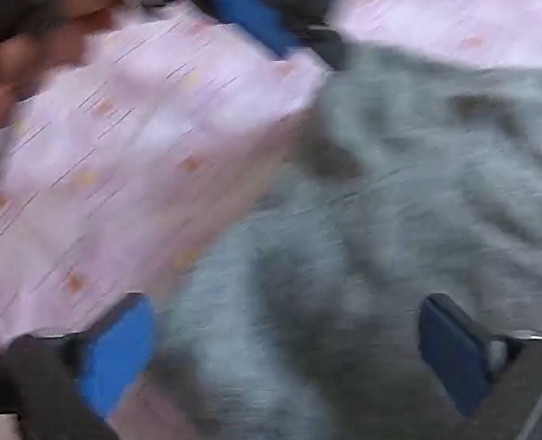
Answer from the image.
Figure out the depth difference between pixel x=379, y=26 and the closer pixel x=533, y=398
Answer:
29.2 cm.
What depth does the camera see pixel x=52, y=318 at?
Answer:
27.1 cm.
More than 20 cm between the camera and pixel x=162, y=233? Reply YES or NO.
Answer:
YES.
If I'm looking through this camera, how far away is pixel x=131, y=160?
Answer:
32.4 cm.
